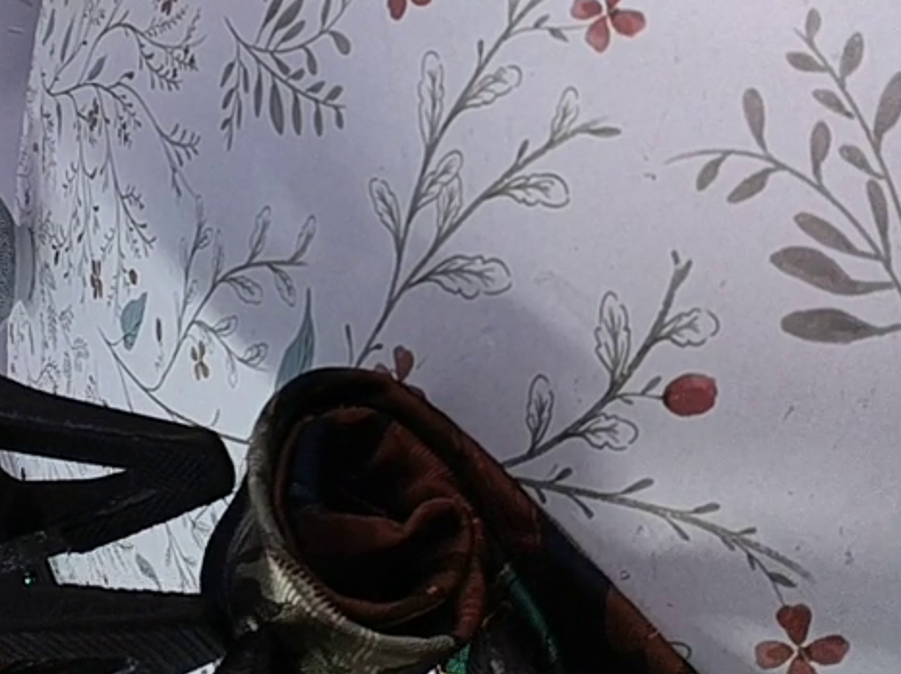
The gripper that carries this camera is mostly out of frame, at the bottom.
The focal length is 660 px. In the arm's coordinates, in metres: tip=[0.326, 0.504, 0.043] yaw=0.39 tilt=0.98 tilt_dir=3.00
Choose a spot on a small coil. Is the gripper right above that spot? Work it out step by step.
Small coil: pixel (379, 561)
Where the gripper would land: (371, 650)
Error right in the picture ≈ 0.003 m
Error up in the picture ≈ 0.016 m
Picture right, in the arm's axes = (cos(yaw), sin(yaw)) = (cos(0.39), sin(0.39)) = (0.925, 0.380)
Picture up, in the arm's axes = (-sin(yaw), cos(yaw)) = (-0.380, 0.925)
Move = error right × picture right + error up × picture up = 0.003 × (0.925, 0.380) + 0.016 × (-0.380, 0.925) = (-0.003, 0.016) m
New position = tip + move = (0.326, 0.504) + (-0.003, 0.016) = (0.323, 0.520) m
Length of the move = √((-0.003)² + 0.016²) = 0.016 m
Lined up (within 0.02 m)? 0.016 < 0.02, so yes
